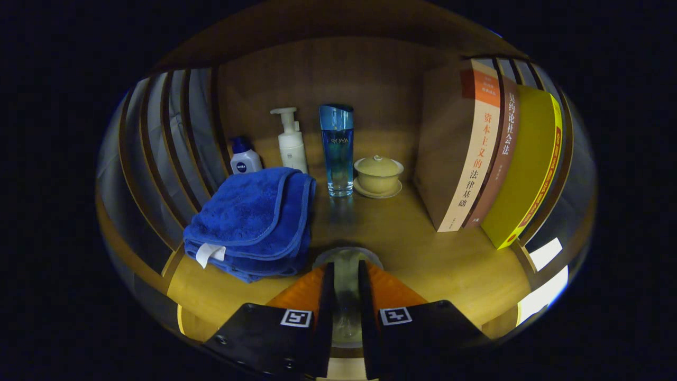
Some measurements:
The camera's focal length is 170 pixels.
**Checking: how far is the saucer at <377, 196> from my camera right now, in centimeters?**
About 31.5 centimeters.

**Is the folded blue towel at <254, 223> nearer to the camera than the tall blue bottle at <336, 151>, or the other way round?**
The folded blue towel, it seems.

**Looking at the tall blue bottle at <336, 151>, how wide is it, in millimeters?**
I'd say 49 millimeters.

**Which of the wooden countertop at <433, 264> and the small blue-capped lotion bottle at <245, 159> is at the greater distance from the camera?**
The small blue-capped lotion bottle lies farther out.

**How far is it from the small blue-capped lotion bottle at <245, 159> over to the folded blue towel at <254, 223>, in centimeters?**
About 20.8 centimeters.

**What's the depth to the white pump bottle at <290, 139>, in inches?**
Its depth is about 11.6 inches.

